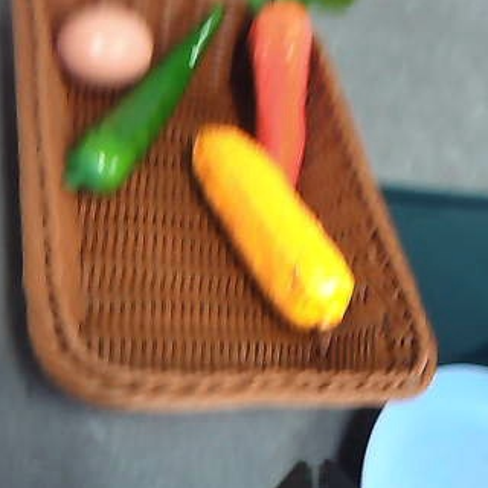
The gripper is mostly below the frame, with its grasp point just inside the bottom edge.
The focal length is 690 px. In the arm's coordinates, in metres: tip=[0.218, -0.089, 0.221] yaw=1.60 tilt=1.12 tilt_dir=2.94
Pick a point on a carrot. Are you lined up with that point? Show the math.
Carrot: pixel (279, 69)
Going straight down, the gripper lands: below the image
Error right in the image ≈ 0.029 m
Error up in the image ≈ 0.338 m
Image right, in the arm's axes = (cos(yaw), sin(yaw)) = (cos(1.60), sin(1.60)) = (-0.029, 1.000)
Image up, in the arm's axes = (-sin(yaw), cos(yaw)) = (-1.000, -0.029)
Move = error right × image right + error up × image up = 0.029 × (-0.029, 1.000) + 0.338 × (-1.000, -0.029) = (-0.339, 0.019) m
New position = tip + move = (0.218, -0.089) + (-0.339, 0.019) = (-0.121, -0.070) m
Distance to move = √((-0.339)² + 0.019²) = 0.340 m
Lined up (within 0.02 m)? 0.340 ≥ 0.02, so no
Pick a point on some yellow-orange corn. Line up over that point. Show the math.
Yellow-orange corn: pixel (270, 227)
Going straight down, the gripper lands: below the image
Error right in the image ≈ 0.036 m
Error up in the image ≈ 0.219 m
Image right, in the arm's axes = (cos(yaw), sin(yaw)) = (cos(1.60), sin(1.60)) = (-0.029, 1.000)
Image up, in the arm's axes = (-sin(yaw), cos(yaw)) = (-1.000, -0.029)
Move = error right × image right + error up × image up = 0.036 × (-0.029, 1.000) + 0.219 × (-1.000, -0.029) = (-0.220, 0.030) m
New position = tip + move = (0.218, -0.089) + (-0.220, 0.030) = (-0.002, -0.059) m
Distance to move = √((-0.220)² + 0.030²) = 0.222 m
Lined up before the move (within 0.02 m)? 0.222 ≥ 0.02, so no
